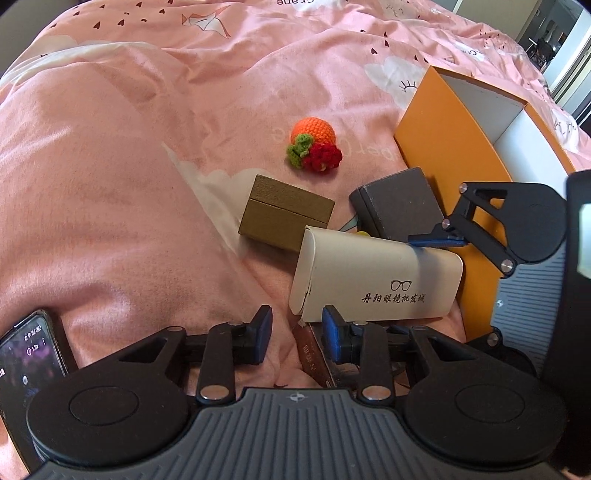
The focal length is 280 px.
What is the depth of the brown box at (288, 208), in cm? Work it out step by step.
Actual size ≈ 4.5 cm
Opposite edges: (276, 247), (296, 187)
Apparent size = √((296 - 276)² + (247 - 187)²) = 63 px
Depth = focal length × actual size / apparent size = 280 × 4.5 / 63 = 20.0 cm
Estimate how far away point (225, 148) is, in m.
0.250
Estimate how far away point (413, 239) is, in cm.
20.5
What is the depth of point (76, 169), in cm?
10.3
